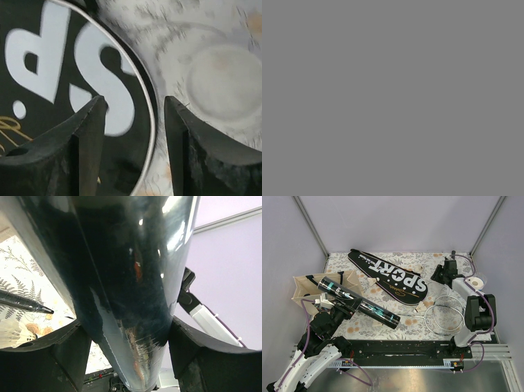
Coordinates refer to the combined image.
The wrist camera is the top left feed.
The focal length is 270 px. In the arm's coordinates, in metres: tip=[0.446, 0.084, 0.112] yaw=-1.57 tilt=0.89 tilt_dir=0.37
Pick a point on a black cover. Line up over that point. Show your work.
Black cover: pixel (16, 58)
Going straight down, the gripper lands at: (178, 84)
Gap right in the picture: about -0.174 m
Gap up in the picture: about 0.023 m
Picture right, in the arm's axes = (cos(yaw), sin(yaw)) = (cos(-1.57), sin(-1.57)) = (0.001, -1.000)
Picture up, in the arm's axes = (-sin(yaw), cos(yaw)) = (1.000, 0.001)
Move = gap right * picture right + gap up * picture up = -0.174 * (0.001, -1.000) + 0.023 * (1.000, 0.001) = (0.023, 0.174) m
Target = tip + move = (0.446, 0.084) + (0.023, 0.174) = (0.469, 0.258) m
Distance to move = sqrt(0.023^2 + 0.174^2) = 0.176 m
Already lined up (within 0.02 m)? 0.176 >= 0.02, so no
